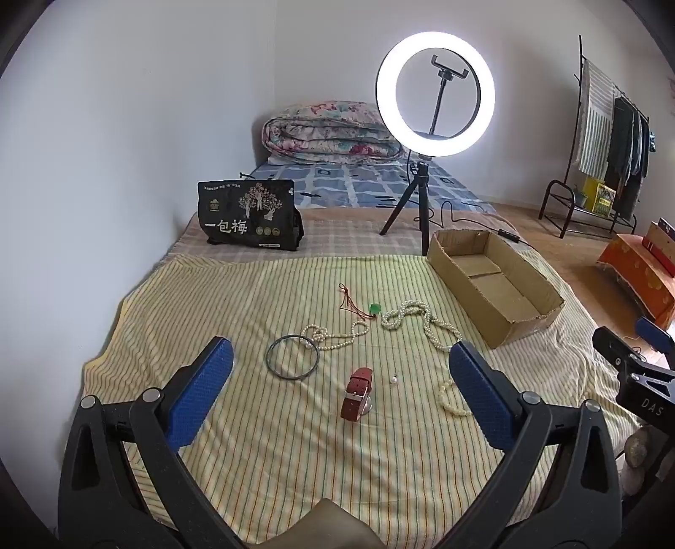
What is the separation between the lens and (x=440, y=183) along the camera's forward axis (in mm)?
1095

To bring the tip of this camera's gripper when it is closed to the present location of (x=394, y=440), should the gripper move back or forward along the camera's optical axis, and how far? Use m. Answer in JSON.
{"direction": "forward", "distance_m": 0.105}

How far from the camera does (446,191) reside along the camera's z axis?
0.991m

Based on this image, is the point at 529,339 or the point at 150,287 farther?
the point at 150,287

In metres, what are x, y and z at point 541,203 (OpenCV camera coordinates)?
(1.870, -0.582, 1.812)

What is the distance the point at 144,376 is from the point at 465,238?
0.644 meters

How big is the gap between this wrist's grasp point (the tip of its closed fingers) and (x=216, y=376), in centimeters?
6.5

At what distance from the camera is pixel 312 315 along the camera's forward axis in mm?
394

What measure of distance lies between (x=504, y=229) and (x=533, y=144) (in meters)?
1.635

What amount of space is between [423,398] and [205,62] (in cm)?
98.9

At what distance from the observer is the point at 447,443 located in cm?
22.6

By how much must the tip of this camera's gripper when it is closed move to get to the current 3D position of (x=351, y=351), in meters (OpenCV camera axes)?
(0.017, 0.081, 0.210)

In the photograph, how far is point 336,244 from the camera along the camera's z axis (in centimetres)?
56.7

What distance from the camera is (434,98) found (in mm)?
1428

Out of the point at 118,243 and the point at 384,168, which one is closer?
the point at 118,243

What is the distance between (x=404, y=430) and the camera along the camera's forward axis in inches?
9.70

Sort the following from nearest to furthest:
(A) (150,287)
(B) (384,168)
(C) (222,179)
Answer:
(A) (150,287) < (C) (222,179) < (B) (384,168)

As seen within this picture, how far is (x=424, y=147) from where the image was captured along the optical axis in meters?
0.447

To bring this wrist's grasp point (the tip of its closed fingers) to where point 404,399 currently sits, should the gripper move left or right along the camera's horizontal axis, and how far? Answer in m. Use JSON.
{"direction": "right", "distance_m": 0.080}

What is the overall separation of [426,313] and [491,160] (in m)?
1.888

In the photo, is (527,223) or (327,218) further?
(527,223)

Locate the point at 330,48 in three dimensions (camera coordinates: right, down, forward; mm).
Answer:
(-53, -1391, 1233)

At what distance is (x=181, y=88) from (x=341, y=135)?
0.833 m

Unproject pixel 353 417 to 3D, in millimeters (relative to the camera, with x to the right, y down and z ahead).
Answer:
(15, 155, 236)

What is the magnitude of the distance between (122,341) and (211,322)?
173 millimetres

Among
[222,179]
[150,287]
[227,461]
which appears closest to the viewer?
[227,461]

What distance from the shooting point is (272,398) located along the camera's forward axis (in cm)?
27.8
